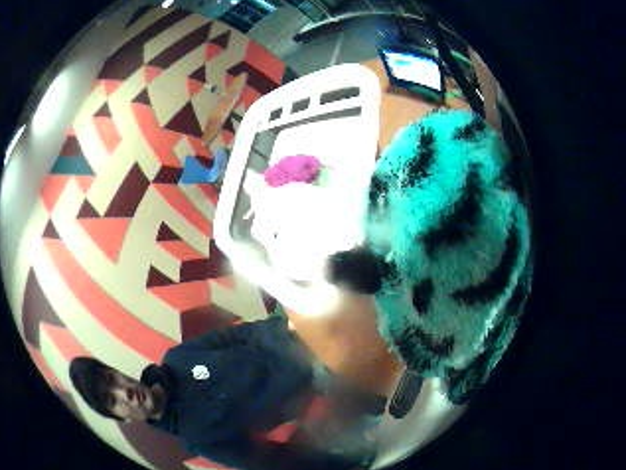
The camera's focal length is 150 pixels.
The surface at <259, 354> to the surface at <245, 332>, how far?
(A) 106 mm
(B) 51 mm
A
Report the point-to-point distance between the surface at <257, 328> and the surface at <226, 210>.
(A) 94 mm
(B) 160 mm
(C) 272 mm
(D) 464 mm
D
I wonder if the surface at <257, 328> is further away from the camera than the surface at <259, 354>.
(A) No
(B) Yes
B
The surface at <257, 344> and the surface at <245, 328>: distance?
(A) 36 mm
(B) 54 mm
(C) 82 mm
C
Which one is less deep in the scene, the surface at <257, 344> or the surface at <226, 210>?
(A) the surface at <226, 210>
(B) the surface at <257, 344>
A
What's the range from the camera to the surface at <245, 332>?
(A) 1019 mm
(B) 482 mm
B
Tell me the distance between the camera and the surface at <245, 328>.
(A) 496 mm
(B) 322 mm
A
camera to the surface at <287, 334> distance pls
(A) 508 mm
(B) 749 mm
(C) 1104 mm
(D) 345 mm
A
